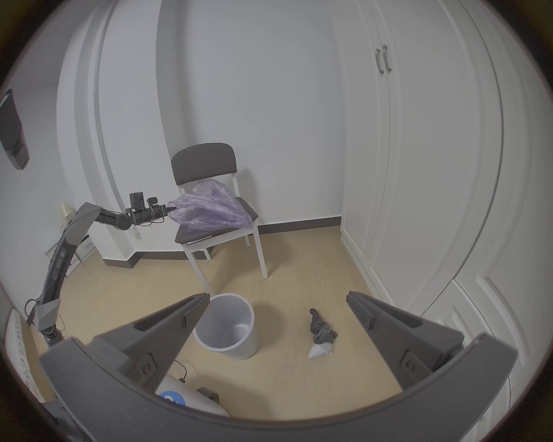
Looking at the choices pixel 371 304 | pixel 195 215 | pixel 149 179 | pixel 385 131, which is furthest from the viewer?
pixel 149 179

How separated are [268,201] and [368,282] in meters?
0.894

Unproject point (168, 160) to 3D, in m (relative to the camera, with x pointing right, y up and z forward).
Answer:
(-0.652, 0.373, 0.743)

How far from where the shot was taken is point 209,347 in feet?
1.164

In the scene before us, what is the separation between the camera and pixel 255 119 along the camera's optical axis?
0.889 m

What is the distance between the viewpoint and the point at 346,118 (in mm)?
689

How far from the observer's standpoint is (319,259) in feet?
3.207

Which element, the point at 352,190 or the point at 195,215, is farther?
the point at 352,190

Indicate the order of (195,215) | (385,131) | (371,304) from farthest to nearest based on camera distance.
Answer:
(195,215) → (385,131) → (371,304)

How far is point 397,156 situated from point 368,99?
29.8 centimetres

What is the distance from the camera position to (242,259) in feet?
3.461

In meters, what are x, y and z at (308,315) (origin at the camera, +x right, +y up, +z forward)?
(0.158, -0.458, 0.649)

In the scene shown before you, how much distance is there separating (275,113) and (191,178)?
691 millimetres

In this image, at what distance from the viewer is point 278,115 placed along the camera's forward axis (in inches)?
34.62

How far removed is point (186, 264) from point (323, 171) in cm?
128.8

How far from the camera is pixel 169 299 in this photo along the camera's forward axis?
0.768 meters

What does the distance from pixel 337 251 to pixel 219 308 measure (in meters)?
0.844

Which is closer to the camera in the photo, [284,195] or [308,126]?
[308,126]

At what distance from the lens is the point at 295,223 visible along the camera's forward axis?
50.33 inches

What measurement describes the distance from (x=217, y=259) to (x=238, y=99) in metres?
1.161

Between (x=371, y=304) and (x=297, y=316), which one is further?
(x=297, y=316)

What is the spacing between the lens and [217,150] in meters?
0.802

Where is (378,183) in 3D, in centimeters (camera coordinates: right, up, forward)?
(43.5, 16.2, 54.3)
